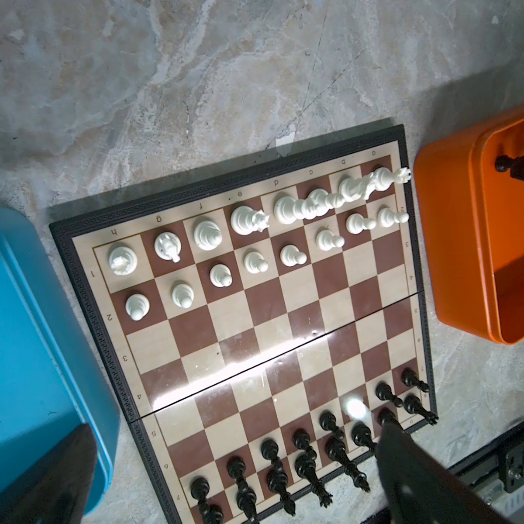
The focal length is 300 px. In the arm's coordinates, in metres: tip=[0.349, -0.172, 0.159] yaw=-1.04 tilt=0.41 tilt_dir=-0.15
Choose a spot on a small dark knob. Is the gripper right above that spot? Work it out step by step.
Small dark knob: at (501, 163)
Spot straight below the gripper: (185, 314)
Gap right in the picture ≈ 0.323 m
Gap up in the picture ≈ 0.119 m
Picture right, in the arm's axes = (cos(yaw), sin(yaw)) = (cos(-1.04), sin(-1.04)) = (0.506, -0.862)
Picture up, in the arm's axes = (-sin(yaw), cos(yaw)) = (0.862, 0.506)
Move = gap right · picture right + gap up · picture up = 0.323 · (0.506, -0.862) + 0.119 · (0.862, 0.506) = (0.266, -0.218) m
New position = tip + move = (0.349, -0.172) + (0.266, -0.218) = (0.615, -0.390) m
Length of the move = √(0.266² + (-0.218)²) = 0.344 m
Lined up (within 0.02 m)? 0.344 ≥ 0.02, so no
